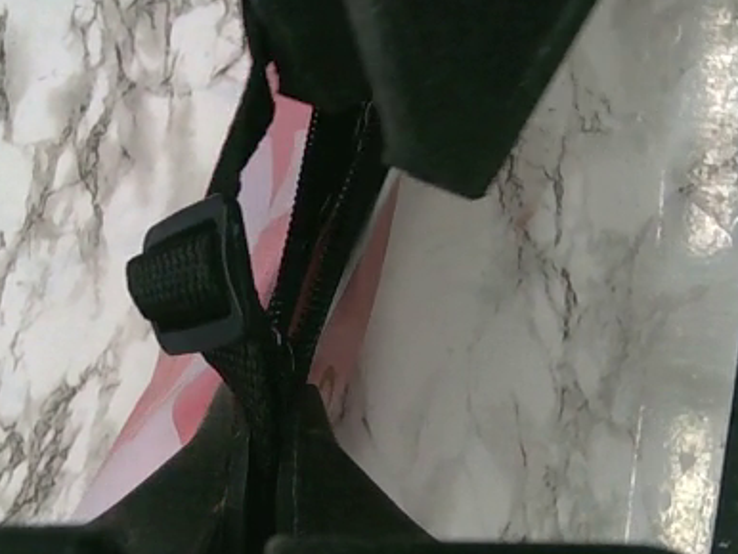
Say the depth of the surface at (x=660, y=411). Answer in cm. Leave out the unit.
31.2

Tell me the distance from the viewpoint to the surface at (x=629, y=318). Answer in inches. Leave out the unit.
12.6

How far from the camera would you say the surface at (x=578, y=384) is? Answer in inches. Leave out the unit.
12.5

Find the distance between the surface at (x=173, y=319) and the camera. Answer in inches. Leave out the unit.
4.2

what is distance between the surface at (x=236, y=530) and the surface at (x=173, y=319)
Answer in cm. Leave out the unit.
3.8

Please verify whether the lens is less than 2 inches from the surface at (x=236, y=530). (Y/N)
N

